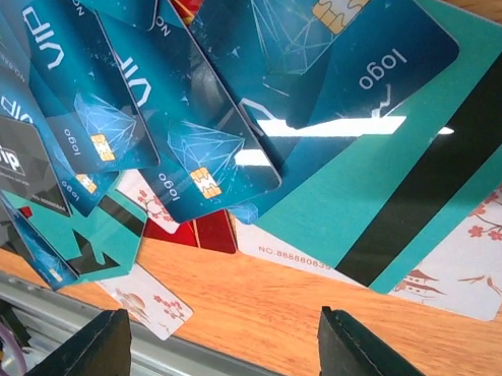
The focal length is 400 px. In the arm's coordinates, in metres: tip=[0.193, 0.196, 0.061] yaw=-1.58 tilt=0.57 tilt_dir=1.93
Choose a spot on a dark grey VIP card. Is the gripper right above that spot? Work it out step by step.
Dark grey VIP card: at (4, 148)
Where the gripper would land: (302, 215)
Error right in the image ≈ -0.159 m
Error up in the image ≈ -0.021 m (as if seen from straight overhead; perspective puts the point's pixel above the landing spot)
Image right, in the arm's axes = (cos(yaw), sin(yaw)) = (cos(-1.58), sin(-1.58)) = (-0.009, -1.000)
Image up, in the arm's axes = (-sin(yaw), cos(yaw)) = (1.000, -0.009)
Move = error right × image right + error up × image up = -0.159 × (-0.009, -1.000) + (-0.021) × (1.000, -0.009) = (-0.020, 0.159) m
New position = tip + move = (0.193, 0.196) + (-0.020, 0.159) = (0.173, 0.355) m
Distance to move = √((-0.020)² + 0.159²) = 0.160 m
Lined up (within 0.02 m)? 0.160 ≥ 0.02, so no
